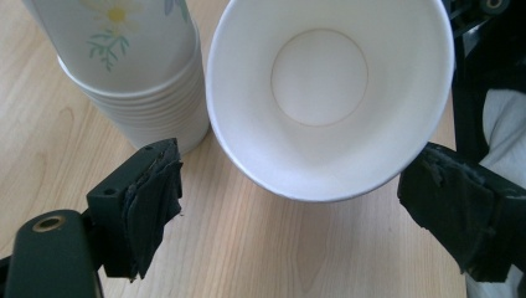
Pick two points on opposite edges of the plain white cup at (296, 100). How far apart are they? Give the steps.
True size ≈ 6.8 cm
Edge pixels: (207, 100), (445, 100)
Apparent size = 445 − 207 = 238 px
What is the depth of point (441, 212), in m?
0.078
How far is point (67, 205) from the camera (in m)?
0.200
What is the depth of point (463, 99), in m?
0.309
